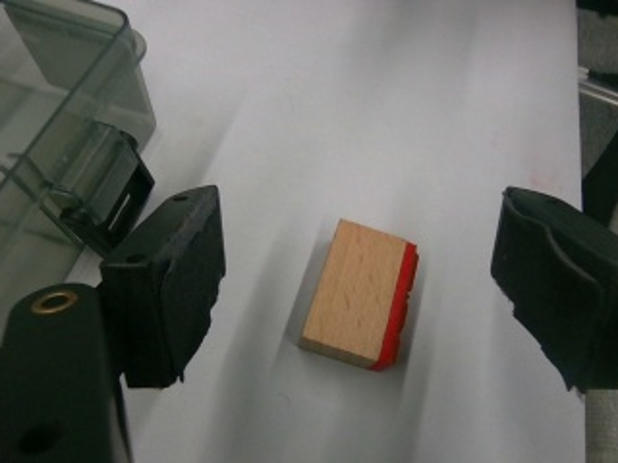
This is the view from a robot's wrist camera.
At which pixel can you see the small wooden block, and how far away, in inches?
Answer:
column 360, row 296, 4.4 inches
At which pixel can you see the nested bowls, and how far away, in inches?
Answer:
I'd need a view that shows the nested bowls, and this one doesn't.
